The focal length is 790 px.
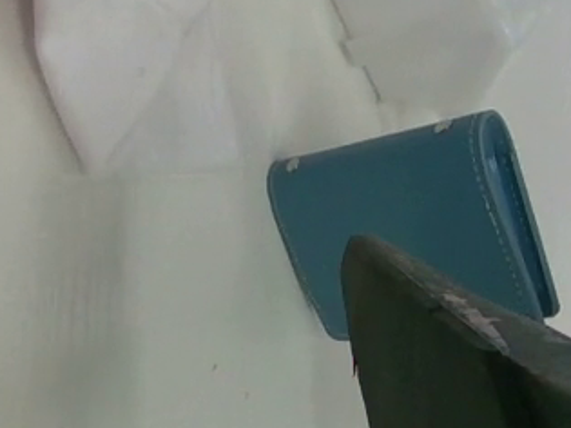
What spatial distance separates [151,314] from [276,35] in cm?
14.0

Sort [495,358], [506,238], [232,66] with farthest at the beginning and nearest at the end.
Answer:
1. [232,66]
2. [506,238]
3. [495,358]

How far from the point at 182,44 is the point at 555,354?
0.226 m

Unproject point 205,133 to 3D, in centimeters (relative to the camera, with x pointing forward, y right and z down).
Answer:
(30.7, -3.2, -3.2)

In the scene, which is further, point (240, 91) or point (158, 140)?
point (240, 91)

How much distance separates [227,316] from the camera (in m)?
0.313

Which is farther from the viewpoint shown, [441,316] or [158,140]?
[158,140]

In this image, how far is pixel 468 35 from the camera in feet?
1.135

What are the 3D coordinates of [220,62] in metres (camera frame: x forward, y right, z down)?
(0.320, -0.028, -0.062)

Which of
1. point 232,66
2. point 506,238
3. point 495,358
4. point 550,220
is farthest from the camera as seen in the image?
point 550,220

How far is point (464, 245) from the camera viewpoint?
283mm

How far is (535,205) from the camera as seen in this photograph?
509 millimetres

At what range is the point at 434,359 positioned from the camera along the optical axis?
0.359 feet

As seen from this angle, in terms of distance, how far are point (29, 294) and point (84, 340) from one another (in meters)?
0.026

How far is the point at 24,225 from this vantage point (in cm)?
24.9

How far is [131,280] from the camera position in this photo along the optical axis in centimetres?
27.9

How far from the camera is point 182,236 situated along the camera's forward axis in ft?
0.980

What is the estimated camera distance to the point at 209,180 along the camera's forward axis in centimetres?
31.1

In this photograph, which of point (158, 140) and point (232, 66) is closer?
point (158, 140)

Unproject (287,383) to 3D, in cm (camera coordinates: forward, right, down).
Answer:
(33.5, -0.1, 7.0)

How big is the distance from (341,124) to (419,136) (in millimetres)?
98

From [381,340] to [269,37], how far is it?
0.773 feet

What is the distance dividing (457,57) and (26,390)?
22.9 cm
